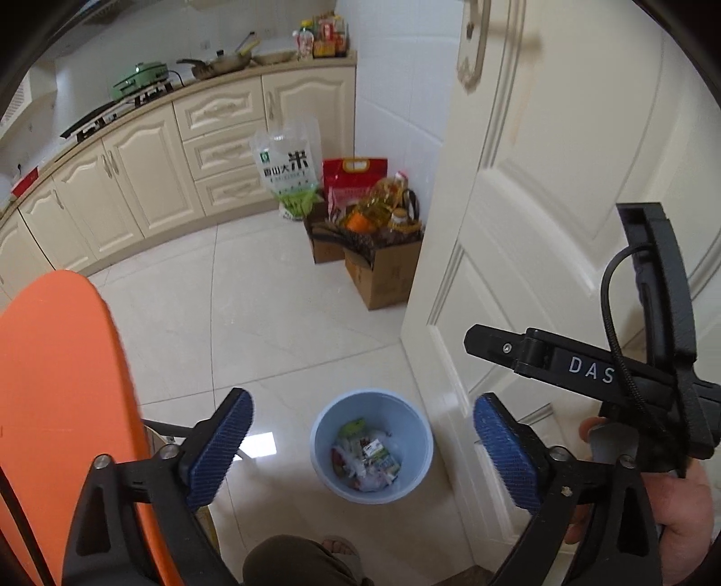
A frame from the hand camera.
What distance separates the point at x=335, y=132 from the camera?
109.2 centimeters

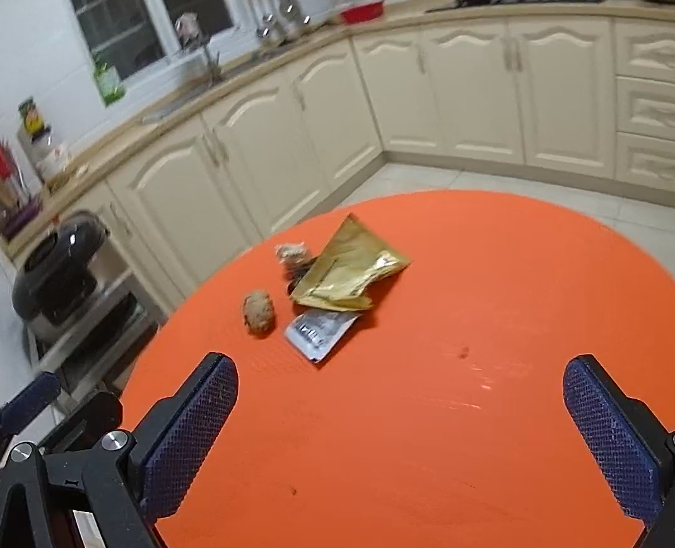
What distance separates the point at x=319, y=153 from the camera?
166.4 centimeters

